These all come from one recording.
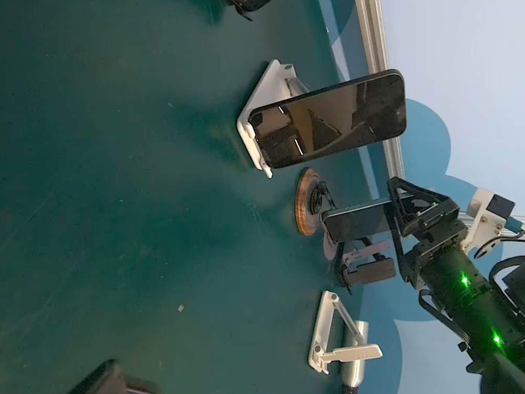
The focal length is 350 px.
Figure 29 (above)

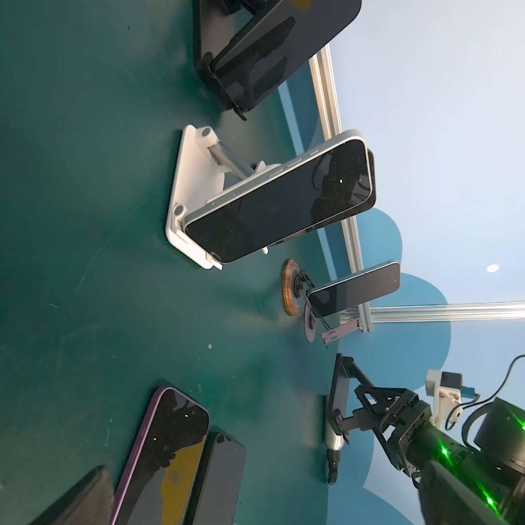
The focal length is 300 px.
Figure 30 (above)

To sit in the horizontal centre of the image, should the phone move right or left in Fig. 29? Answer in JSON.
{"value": "left"}

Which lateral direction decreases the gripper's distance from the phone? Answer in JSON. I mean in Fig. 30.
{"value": "left"}

